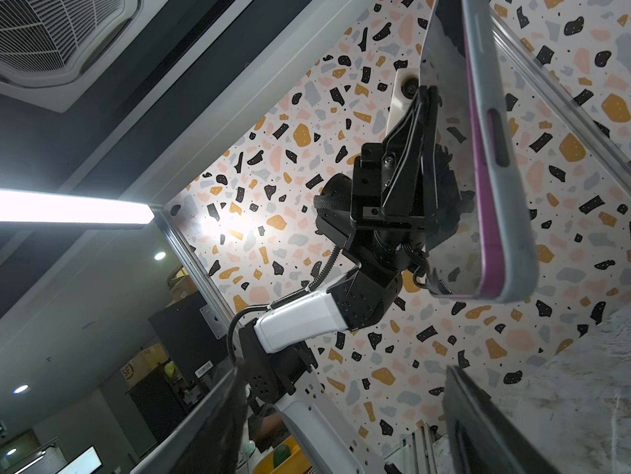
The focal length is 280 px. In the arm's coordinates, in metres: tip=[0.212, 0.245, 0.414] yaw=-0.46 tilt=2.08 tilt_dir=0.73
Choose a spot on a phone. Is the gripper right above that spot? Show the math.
Phone: pixel (481, 243)
Spot straight below the gripper: below the image
Offset right in the image ≈ 0.062 m
Offset up in the image ≈ -0.008 m, ignoring height (the point only appears above the landing spot because of the viewpoint)
Image right, in the arm's axes = (cos(yaw), sin(yaw)) = (cos(-0.46), sin(-0.46)) = (0.896, -0.444)
Image up, in the arm's axes = (-sin(yaw), cos(yaw)) = (0.444, 0.896)
Move = offset right * image right + offset up * image up = 0.062 * (0.896, -0.444) + (-0.008) * (0.444, 0.896) = (0.052, -0.035) m
Target = tip + move = (0.212, 0.245) + (0.052, -0.035) = (0.264, 0.210) m
Length of the move = sqrt(0.052^2 + (-0.035)^2) = 0.063 m
Lined up (within 0.02 m)? 0.063 >= 0.02, so no
